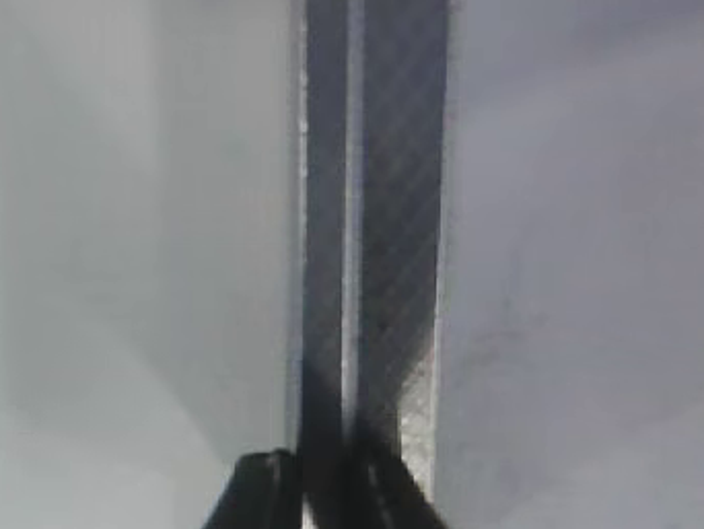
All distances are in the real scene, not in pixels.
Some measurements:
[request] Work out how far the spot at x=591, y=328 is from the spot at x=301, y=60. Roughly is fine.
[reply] 50 millimetres
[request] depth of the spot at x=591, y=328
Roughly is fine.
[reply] 131 millimetres
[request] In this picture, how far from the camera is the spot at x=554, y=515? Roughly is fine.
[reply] 138 millimetres
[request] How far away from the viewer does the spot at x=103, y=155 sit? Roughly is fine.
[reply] 123 millimetres
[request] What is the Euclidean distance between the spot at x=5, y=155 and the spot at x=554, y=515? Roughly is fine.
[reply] 86 millimetres
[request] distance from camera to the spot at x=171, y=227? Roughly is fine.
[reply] 127 millimetres
